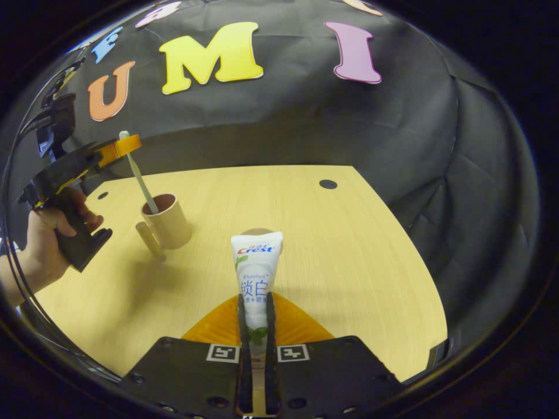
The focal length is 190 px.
- In terms of distance to the camera, which is greater: the spot at pixel (266, 169) or the spot at pixel (293, 318)? Answer in a sentence.
- The spot at pixel (266, 169) sits farther back.
- In terms of distance to the camera, which is greater: the spot at pixel (391, 296) or the spot at pixel (336, 91)? Answer in a sentence.
- The spot at pixel (336, 91) sits farther back.
- In terms of distance to the camera, which is greater: the spot at pixel (142, 138) or the spot at pixel (302, 75)? Answer in a sentence.
- The spot at pixel (142, 138) sits farther back.
- Range to the spot at pixel (214, 194) (cm)? Tell me briefly.
- Estimated at 46.4 centimeters.
- The spot at pixel (293, 318) is how far from the spot at pixel (336, 91) (cm)? Tell me briefly.
- About 62.1 centimeters, straight-line.
- Distance of the spot at pixel (266, 169) relative to the spot at pixel (214, 194) (cm)? Tell me briefly.
- Roughly 20.9 centimeters.
